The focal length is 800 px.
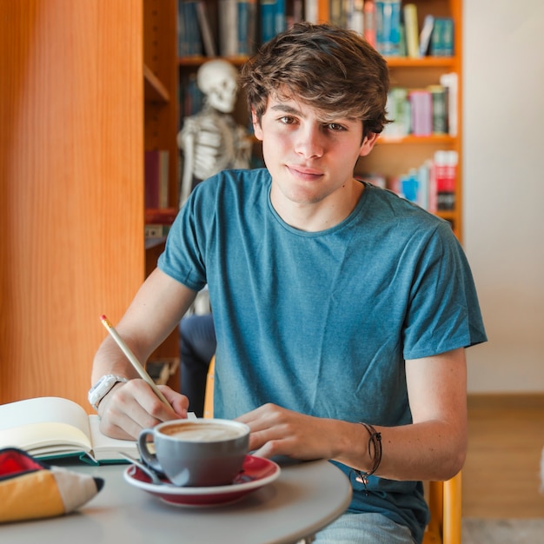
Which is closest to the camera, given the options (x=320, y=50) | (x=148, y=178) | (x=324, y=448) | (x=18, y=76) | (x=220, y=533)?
(x=220, y=533)

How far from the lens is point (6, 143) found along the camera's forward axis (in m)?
1.73

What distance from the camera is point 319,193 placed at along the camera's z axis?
4.20 ft

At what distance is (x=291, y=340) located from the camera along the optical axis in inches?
51.9

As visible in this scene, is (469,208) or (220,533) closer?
(220,533)

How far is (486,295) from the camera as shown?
4.62 meters

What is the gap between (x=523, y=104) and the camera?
4543mm

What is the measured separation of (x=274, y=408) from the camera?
0.89 m

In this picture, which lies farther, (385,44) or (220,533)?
(385,44)

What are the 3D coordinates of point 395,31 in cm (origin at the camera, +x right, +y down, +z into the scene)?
(69, -133, 443)

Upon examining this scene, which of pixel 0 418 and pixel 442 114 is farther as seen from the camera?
pixel 442 114

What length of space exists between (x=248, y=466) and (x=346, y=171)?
628 millimetres

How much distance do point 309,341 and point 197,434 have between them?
575 millimetres

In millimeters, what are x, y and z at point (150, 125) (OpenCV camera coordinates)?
(-409, -494, 2691)

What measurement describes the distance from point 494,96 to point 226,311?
142 inches

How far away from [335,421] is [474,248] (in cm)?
384

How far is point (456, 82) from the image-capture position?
448cm

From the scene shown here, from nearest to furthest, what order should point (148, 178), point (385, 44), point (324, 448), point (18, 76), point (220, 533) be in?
point (220, 533), point (324, 448), point (18, 76), point (148, 178), point (385, 44)

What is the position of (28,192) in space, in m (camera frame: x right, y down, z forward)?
(-0.54, -0.17, 1.75)

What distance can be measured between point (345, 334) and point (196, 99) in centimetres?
341

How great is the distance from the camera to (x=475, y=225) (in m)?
4.59

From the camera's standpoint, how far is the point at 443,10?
4.68 m

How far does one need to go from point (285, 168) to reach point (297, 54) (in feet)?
0.59
